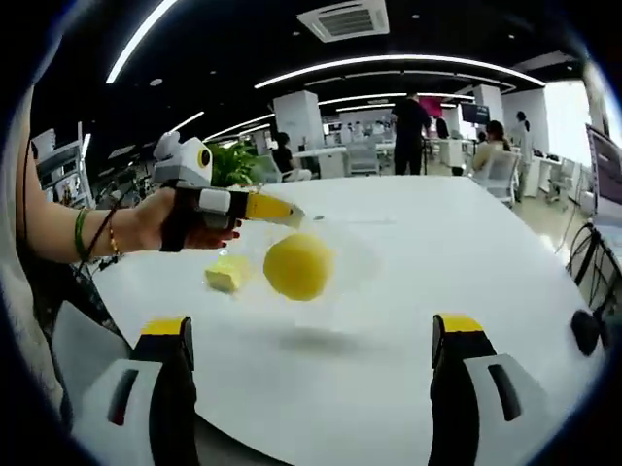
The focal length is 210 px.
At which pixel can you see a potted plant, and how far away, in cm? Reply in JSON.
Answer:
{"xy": [232, 165], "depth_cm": 77.1}

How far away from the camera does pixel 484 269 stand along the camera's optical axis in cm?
29.1

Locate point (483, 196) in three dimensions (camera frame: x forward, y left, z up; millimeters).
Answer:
(601, -681, 132)

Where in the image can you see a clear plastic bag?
(335,261)

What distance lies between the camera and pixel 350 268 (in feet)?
1.30

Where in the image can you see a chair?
[82,354]

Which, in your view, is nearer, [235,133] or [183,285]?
[183,285]

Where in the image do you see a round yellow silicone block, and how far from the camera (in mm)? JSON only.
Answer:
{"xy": [298, 265], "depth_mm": 206}

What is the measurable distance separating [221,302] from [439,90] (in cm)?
732.8

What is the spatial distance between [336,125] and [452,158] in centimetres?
338.4

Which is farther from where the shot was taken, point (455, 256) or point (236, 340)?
point (455, 256)

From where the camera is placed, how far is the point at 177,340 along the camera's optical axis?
0.07 m

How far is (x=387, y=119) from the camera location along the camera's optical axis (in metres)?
5.23

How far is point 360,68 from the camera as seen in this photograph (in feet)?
12.26

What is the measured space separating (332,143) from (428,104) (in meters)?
3.29

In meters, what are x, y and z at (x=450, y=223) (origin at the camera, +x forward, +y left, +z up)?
(0.475, -0.380, 0.016)

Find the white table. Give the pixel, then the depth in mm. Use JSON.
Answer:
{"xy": [437, 252], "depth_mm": 378}

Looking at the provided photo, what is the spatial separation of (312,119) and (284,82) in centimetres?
129.0

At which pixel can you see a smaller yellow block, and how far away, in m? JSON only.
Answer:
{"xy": [228, 274], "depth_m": 0.369}

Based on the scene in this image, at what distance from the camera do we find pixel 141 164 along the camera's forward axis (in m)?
4.08

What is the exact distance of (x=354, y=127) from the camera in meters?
5.49

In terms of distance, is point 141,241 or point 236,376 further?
point 236,376

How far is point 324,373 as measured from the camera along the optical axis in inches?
8.13
